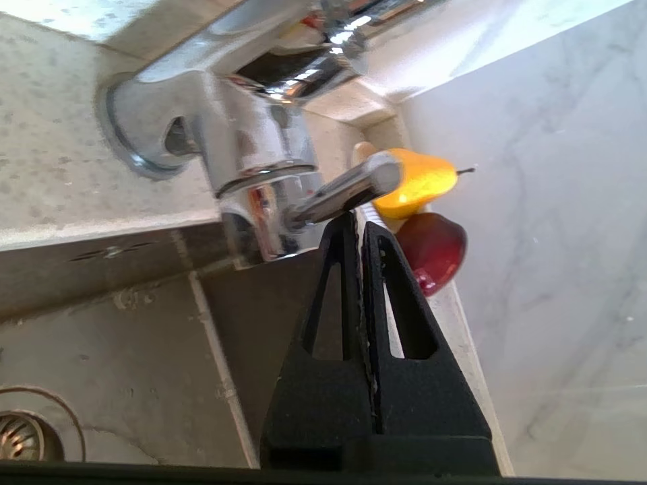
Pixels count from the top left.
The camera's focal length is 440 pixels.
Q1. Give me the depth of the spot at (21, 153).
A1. 6.5 in.

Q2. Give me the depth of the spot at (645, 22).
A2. 16.9 in.

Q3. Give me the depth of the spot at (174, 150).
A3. 8.3 in.

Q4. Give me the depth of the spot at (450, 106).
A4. 19.7 in.

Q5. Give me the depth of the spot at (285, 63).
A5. 7.3 in.

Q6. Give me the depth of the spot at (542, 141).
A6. 18.6 in.

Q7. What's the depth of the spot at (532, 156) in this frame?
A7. 18.8 in.

